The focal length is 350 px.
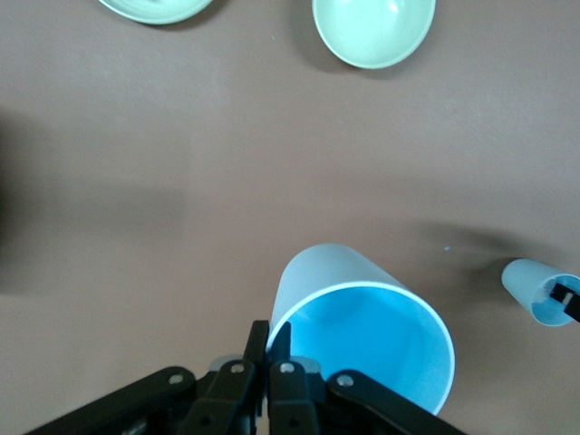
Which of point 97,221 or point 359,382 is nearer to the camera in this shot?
point 359,382

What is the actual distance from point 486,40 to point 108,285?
62.9 centimetres

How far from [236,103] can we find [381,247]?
0.289m

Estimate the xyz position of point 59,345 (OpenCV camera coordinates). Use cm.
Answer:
(-37.3, 19.9, 55.6)

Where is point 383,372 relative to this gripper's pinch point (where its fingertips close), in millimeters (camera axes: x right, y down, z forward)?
(54, 11, 4)

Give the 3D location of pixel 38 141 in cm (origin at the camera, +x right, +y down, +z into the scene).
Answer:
(-34.3, -10.7, 47.0)

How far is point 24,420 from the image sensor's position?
0.593m

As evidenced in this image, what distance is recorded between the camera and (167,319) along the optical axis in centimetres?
54.7

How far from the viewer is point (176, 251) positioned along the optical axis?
51.7 centimetres

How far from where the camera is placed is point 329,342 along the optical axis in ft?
0.677

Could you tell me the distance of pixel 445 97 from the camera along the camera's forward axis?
0.466 m

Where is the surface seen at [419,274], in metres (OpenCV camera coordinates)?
(0.193, 0.081, 0.537)

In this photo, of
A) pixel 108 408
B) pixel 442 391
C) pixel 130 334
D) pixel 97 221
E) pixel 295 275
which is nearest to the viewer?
pixel 108 408

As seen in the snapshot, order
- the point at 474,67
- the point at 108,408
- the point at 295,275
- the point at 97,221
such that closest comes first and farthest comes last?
the point at 108,408, the point at 295,275, the point at 474,67, the point at 97,221

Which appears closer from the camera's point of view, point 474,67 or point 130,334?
point 474,67

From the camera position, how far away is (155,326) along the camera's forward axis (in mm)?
550

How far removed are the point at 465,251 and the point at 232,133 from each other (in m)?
0.383

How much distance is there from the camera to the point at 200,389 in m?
0.112

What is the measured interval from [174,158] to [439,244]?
1.323 feet

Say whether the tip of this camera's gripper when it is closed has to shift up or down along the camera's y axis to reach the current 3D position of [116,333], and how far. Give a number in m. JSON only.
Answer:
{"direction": "down", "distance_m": 0.116}

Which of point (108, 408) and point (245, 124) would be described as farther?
point (245, 124)

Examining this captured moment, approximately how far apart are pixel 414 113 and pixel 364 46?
0.111 metres

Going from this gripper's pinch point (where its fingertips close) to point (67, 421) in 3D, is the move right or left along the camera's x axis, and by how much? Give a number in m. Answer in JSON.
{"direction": "left", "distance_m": 0.048}

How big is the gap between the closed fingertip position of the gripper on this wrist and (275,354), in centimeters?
3.6

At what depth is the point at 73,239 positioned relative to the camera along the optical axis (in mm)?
508

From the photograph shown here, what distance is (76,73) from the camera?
1.471 feet

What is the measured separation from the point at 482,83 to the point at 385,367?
1.444 feet
